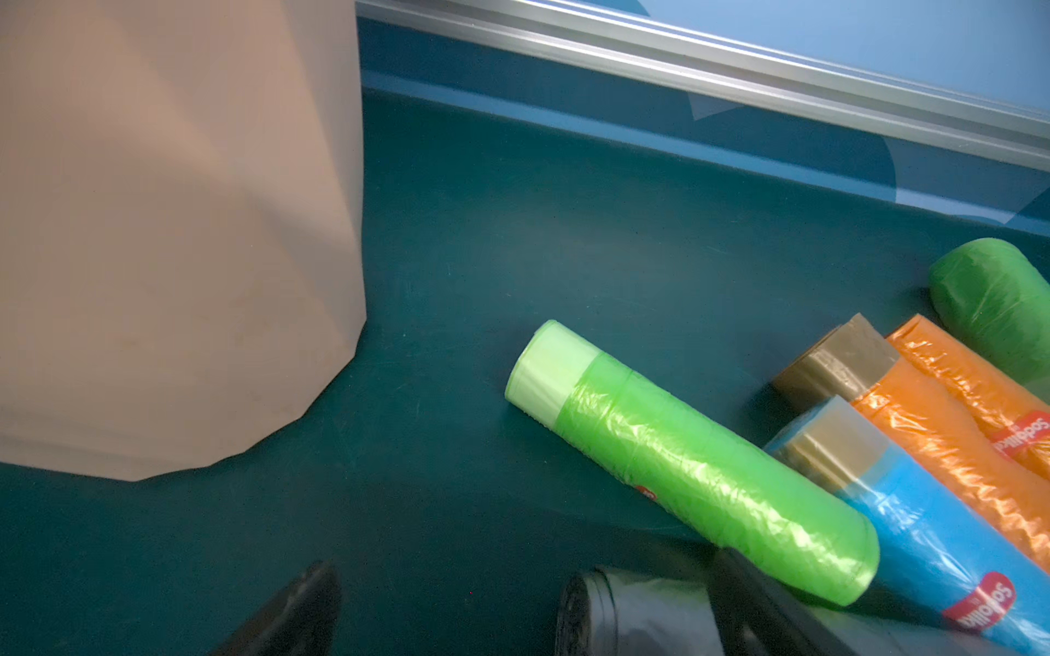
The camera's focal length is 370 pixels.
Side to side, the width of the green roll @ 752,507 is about 3.9 cm.
